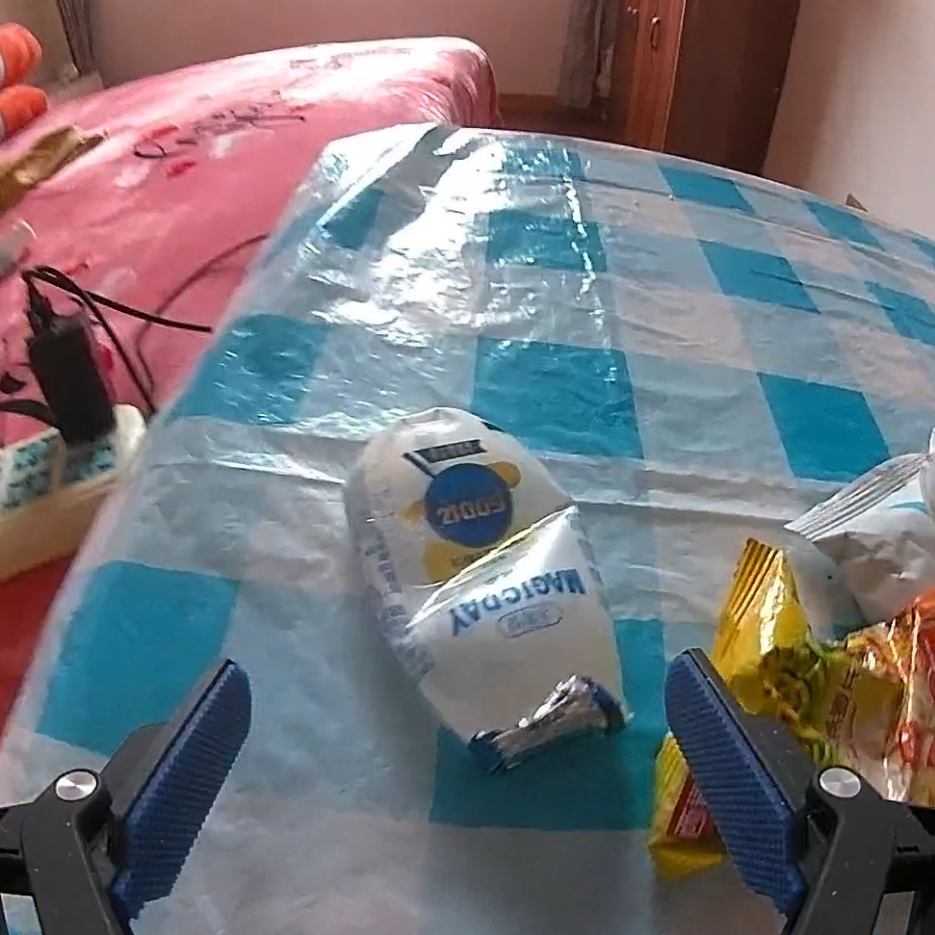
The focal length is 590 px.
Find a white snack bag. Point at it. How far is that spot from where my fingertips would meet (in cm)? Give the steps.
Where the fingertips would meet: at (454, 657), depth ≈ 13.1 cm
White snack bag: at (478, 567), depth ≈ 13.8 cm
Forward = object depth - fingertip depth = 13.8 - 13.1 = 0.7 cm
Right of the fingertips ≈ 0.6 cm
Down from the fingertips ≈ -2.0 cm
Straight-line distance = sqrt(forward^2 + right^2 + down^2) = sqrt(0.7^2 + 0.6^2 + (-2.0)^2) = 2.2 cm
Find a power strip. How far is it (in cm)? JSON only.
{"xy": [23, 515], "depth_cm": 24.8}
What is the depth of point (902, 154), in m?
0.703
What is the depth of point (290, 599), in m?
0.148
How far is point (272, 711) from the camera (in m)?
0.130
